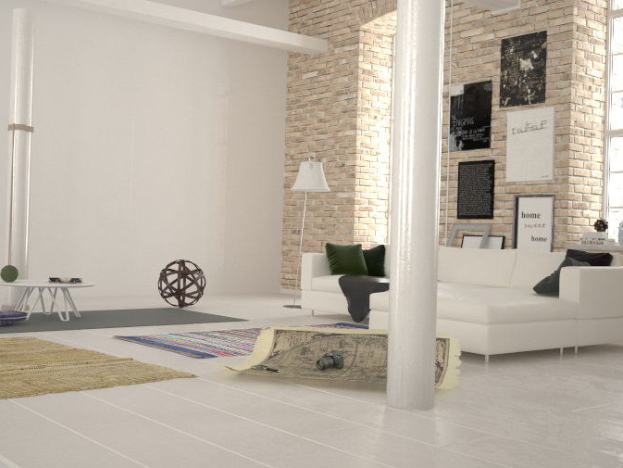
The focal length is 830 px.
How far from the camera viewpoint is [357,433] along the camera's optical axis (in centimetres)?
359

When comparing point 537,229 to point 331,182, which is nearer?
point 537,229

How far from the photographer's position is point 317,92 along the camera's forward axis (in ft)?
39.2

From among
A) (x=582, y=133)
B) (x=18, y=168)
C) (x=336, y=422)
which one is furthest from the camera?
(x=582, y=133)

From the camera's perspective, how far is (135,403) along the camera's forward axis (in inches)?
157

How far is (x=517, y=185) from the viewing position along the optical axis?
9367 mm

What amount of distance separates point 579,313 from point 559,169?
2931 mm

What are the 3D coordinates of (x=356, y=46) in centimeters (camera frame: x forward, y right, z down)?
(1136, 61, -256)

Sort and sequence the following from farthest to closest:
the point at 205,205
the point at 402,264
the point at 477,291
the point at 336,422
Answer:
1. the point at 205,205
2. the point at 477,291
3. the point at 402,264
4. the point at 336,422

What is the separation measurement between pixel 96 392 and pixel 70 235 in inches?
251

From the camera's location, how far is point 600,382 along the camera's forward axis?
17.2ft

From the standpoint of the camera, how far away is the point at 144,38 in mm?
10901

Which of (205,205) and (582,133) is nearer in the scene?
(582,133)

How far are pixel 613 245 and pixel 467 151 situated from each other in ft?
6.67

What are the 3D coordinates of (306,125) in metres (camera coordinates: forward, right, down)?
(12.12, -0.08, -1.59)

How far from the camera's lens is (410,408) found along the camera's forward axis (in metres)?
4.13

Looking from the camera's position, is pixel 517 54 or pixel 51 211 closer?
pixel 517 54

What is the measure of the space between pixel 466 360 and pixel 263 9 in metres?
7.76

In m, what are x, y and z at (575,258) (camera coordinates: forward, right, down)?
(7.20, 2.23, 0.20)

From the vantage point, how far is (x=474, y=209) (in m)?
9.77

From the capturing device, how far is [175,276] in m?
11.3

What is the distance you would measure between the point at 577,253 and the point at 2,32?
692cm

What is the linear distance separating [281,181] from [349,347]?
711 centimetres
